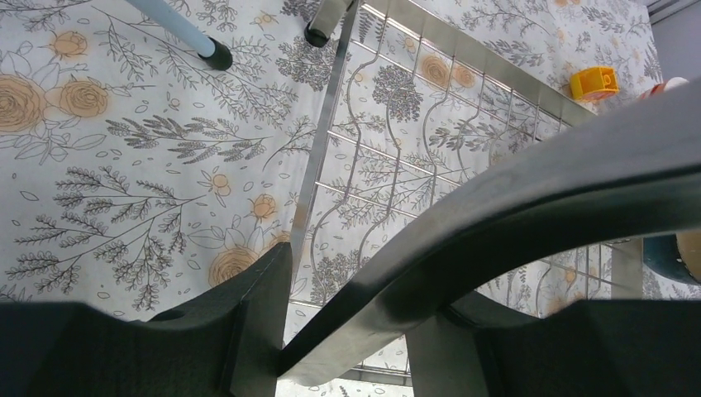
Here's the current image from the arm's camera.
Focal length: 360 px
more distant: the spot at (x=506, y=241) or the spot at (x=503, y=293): the spot at (x=503, y=293)
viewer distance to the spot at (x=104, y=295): 0.230 m
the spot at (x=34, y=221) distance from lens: 0.221 m
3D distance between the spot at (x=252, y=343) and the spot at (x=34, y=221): 0.224 m
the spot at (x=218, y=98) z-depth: 0.281 m
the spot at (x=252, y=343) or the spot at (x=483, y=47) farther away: the spot at (x=483, y=47)
